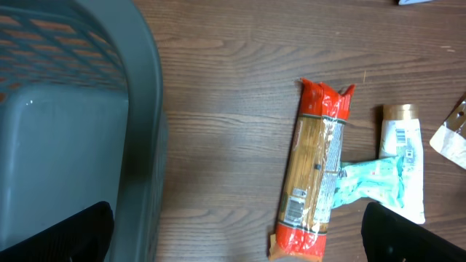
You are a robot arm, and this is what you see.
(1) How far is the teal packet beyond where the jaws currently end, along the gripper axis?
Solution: 0.243 meters
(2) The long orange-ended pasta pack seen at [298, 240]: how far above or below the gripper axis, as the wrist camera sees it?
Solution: down 0.251 meters
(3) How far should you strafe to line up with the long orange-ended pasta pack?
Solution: right 0.105 meters
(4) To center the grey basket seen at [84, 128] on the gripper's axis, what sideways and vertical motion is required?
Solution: left 0.227 meters; down 0.081 meters
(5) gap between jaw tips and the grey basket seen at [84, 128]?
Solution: 0.348 meters
